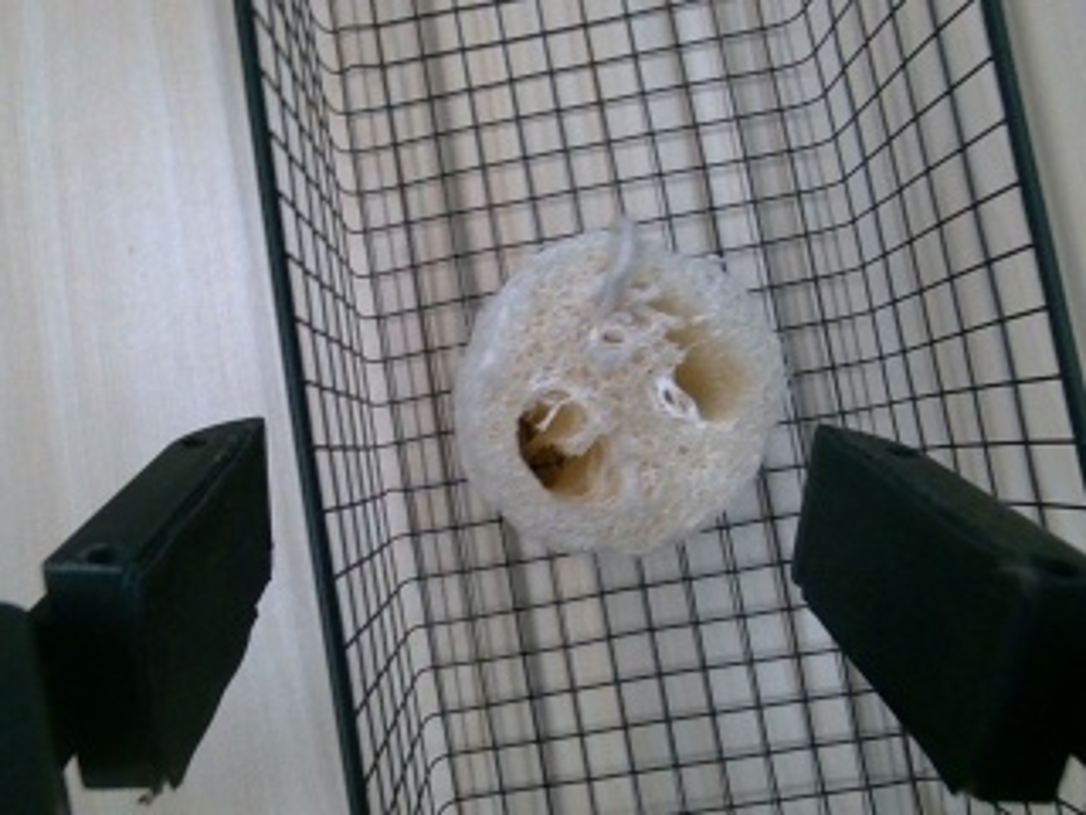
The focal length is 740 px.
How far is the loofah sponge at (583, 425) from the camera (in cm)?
13.7
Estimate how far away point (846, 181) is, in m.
0.215
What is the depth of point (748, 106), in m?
0.220
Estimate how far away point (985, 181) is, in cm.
21.4
